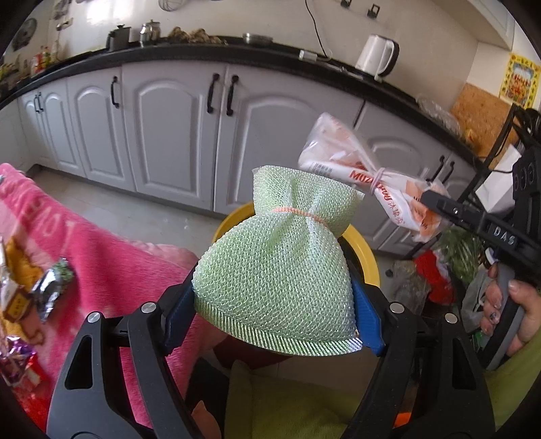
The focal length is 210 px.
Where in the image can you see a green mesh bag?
(274, 257)

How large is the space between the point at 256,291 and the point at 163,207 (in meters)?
0.999

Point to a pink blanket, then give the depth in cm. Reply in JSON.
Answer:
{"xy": [101, 263], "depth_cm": 16.6}

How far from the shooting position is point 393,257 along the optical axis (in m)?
0.957

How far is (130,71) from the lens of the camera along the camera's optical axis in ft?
1.460

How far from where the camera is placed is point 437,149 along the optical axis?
1.693 feet

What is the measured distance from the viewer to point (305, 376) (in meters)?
0.573

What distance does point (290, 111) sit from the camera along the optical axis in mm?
535

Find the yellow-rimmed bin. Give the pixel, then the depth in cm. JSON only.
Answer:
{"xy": [367, 250], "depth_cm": 34.0}

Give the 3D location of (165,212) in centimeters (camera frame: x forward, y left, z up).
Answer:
(91.8, 50.9, 1.1)

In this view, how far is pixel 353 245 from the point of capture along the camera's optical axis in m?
0.359

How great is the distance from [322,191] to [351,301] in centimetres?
7.0

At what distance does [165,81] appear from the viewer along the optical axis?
48.5 cm

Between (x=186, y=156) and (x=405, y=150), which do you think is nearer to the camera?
(x=405, y=150)

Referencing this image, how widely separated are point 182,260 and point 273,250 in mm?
162

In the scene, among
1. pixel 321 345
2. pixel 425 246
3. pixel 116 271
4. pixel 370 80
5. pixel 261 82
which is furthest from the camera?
pixel 425 246

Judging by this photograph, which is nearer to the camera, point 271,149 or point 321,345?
point 321,345

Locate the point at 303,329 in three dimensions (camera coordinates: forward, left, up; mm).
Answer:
(75, -14, -47)

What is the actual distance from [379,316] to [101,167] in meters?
1.140

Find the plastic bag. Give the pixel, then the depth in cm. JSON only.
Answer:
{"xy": [355, 169], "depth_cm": 18.6}

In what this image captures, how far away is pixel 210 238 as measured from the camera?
0.890 meters
